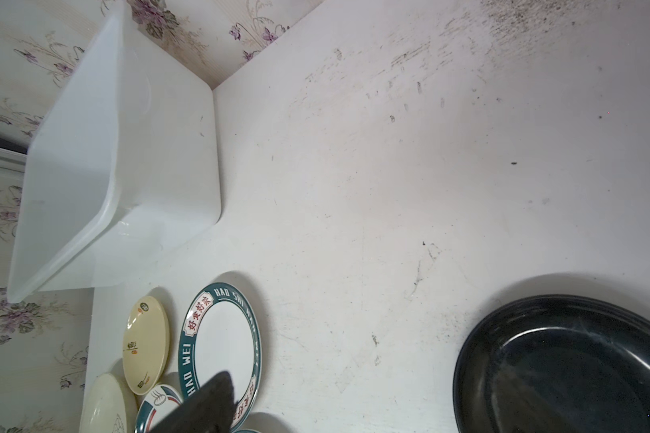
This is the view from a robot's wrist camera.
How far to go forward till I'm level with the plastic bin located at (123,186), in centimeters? 21.7
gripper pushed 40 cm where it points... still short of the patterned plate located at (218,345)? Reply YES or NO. NO
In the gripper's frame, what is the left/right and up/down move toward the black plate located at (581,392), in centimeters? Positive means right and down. 15.4, 8.9
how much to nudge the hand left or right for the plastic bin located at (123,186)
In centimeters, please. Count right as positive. -25.8
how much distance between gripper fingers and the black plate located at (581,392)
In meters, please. 0.188
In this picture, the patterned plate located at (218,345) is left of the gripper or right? left
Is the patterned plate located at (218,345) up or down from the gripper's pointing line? down
